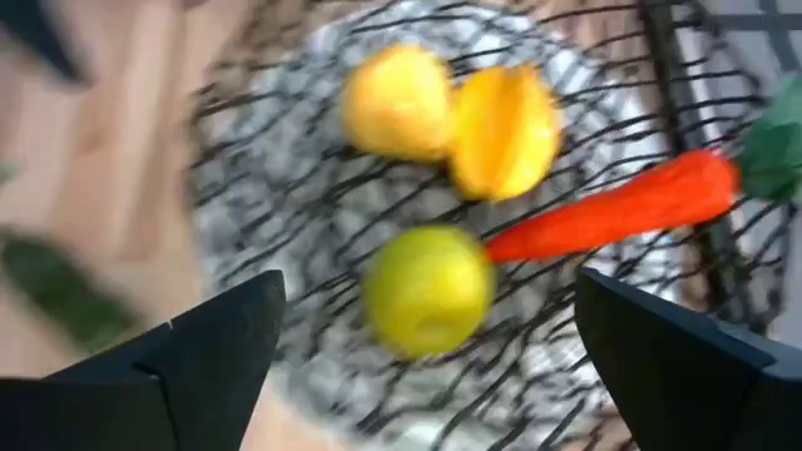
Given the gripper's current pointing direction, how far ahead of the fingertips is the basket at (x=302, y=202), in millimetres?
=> 190 mm.
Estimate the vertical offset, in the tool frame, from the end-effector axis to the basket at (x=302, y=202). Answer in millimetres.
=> Down: 33 mm.
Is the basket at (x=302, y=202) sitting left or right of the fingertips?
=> Left.
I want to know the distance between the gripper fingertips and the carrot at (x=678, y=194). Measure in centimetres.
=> 16.8 cm.
